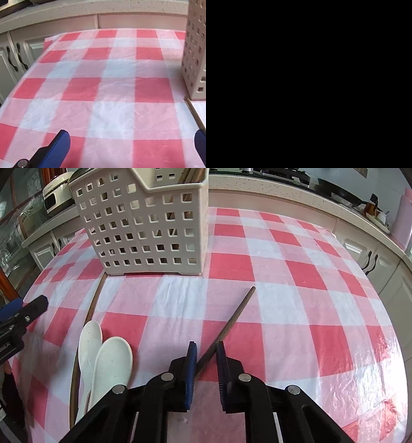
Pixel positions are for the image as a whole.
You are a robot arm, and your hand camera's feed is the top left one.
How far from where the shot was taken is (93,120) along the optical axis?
0.631 feet

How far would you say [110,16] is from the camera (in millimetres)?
425

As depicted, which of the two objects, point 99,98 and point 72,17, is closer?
point 99,98

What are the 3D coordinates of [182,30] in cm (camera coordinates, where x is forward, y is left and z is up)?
(39.8, -23.6, 16.8)

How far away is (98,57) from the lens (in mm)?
317

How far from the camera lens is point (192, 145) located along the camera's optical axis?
138 millimetres

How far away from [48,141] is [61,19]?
1.300 feet

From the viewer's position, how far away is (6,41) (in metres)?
0.543

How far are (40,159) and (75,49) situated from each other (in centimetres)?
31.9

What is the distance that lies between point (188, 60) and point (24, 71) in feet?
2.148

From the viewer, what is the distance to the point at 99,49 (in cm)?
34.6

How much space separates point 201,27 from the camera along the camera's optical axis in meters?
0.139

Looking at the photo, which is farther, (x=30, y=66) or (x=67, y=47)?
(x=30, y=66)

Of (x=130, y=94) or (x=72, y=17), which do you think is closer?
(x=130, y=94)

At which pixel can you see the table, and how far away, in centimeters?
(108, 87), 23.9 centimeters

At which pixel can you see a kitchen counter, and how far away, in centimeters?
(83,5), 40.0 centimeters

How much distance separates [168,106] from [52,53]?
0.303 metres

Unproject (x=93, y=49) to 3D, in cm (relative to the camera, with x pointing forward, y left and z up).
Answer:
(35.0, 2.4, 7.9)

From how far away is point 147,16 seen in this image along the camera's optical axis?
395 millimetres
